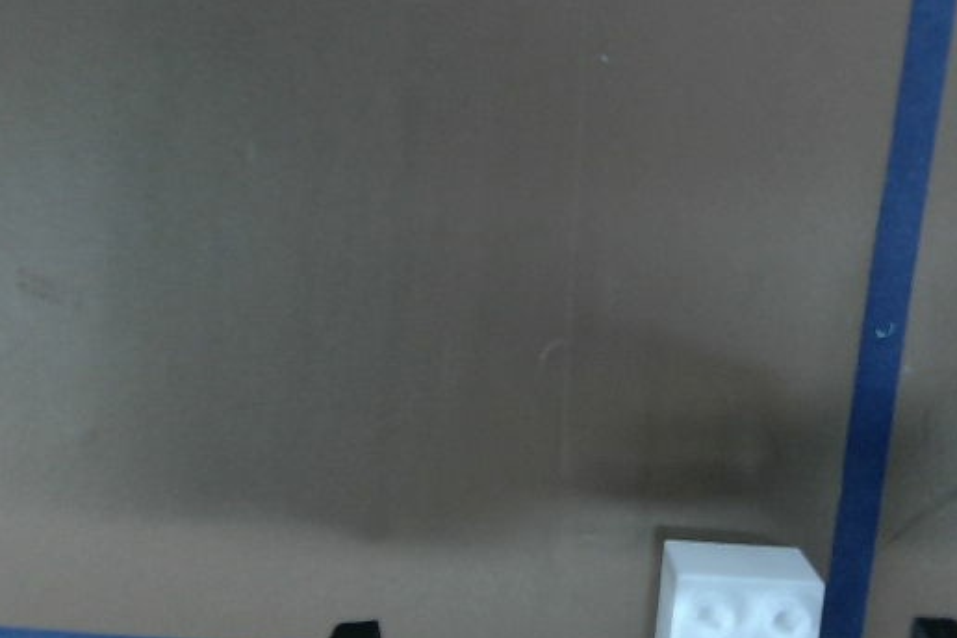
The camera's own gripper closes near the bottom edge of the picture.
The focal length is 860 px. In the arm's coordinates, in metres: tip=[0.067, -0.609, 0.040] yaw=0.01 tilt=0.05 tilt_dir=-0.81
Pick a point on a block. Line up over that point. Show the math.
Block: pixel (740, 629)
Going straight down, the gripper lands at: (631, 548)
Gap right in the picture ≈ 0.022 m
Gap up in the picture ≈ -0.009 m
Picture right, in the arm's axes = (cos(yaw), sin(yaw)) = (cos(0.01), sin(0.01)) = (1.000, 0.010)
Picture up, in the arm's axes = (-sin(yaw), cos(yaw)) = (-0.010, 1.000)
Move = gap right × picture right + gap up × picture up = 0.022 × (1.000, 0.010) + (-0.009) × (-0.010, 1.000) = (0.022, -0.009) m
New position = tip + move = (0.067, -0.609) + (0.022, -0.009) = (0.089, -0.618) m
Length of the move = √(0.022² + (-0.009)²) = 0.024 m
Lined up before moving (within 0.02 m)? 0.024 ≥ 0.02, so no
